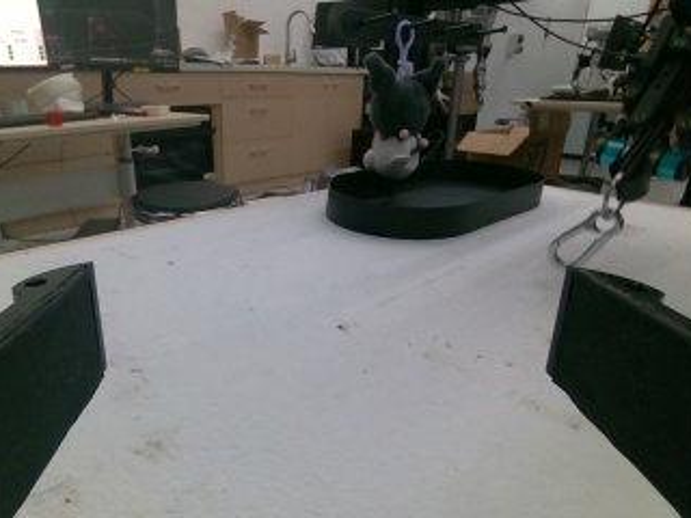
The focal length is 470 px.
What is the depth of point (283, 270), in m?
0.35
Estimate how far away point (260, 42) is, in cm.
318.2
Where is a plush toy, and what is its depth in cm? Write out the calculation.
Pixel: (400, 93)
Endpoints: (390, 178), (402, 79)
Size in pixels = √((402 - 390)² + (178 - 79)²) = 100 px
Physical size ≈ 10.7 cm
Depth = focal length × physical size / size in pixels = 470 × 10.7 / 100 = 50.3 cm
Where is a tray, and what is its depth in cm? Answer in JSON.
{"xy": [432, 193], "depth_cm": 58.5}
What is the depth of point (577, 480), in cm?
16.9
